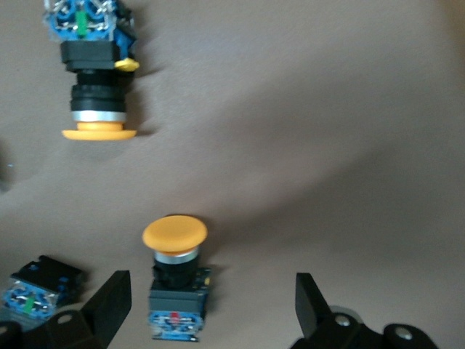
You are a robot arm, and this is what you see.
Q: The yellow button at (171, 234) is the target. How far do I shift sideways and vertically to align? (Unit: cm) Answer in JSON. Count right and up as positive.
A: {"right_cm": -2.8, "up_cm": 2.2}
